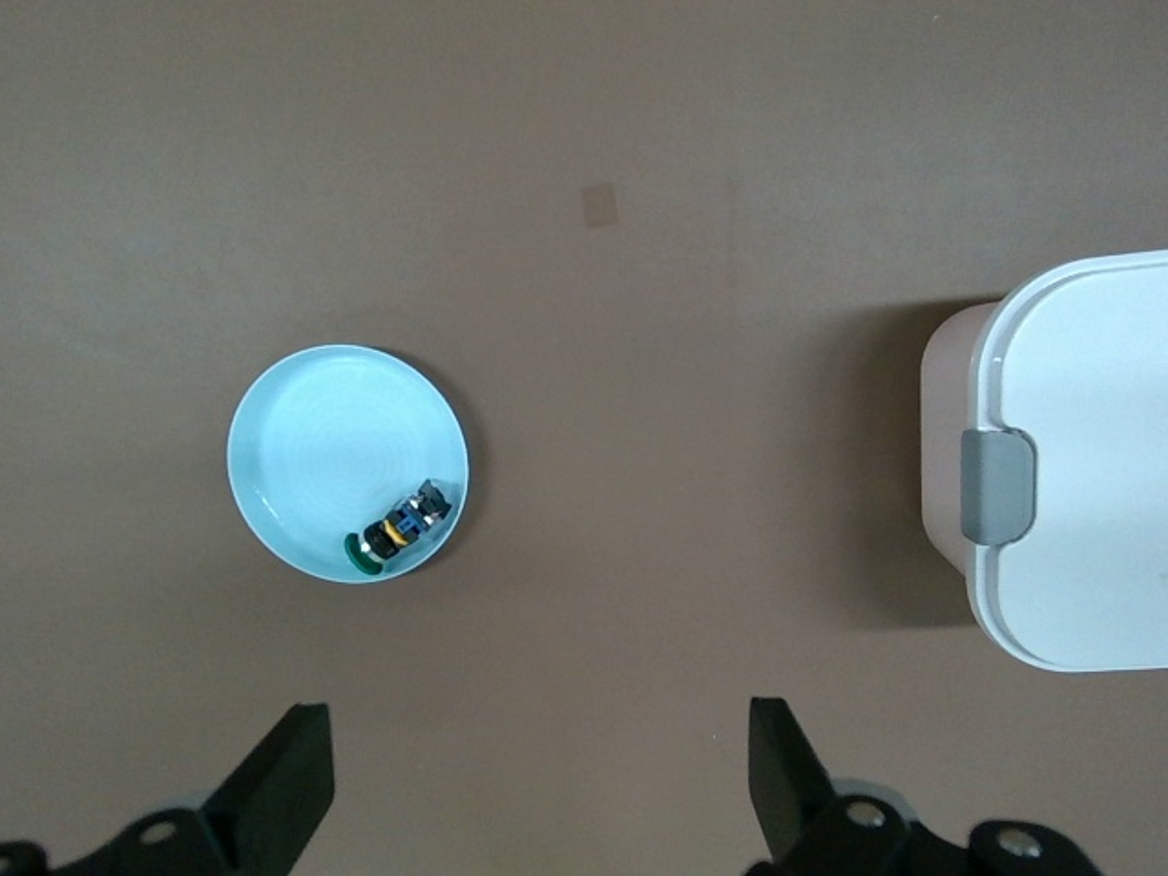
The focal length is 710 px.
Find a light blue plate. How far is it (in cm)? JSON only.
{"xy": [338, 433], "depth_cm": 54.7}
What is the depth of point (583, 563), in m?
0.562
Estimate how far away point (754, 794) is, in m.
0.145
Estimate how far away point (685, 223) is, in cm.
51.3
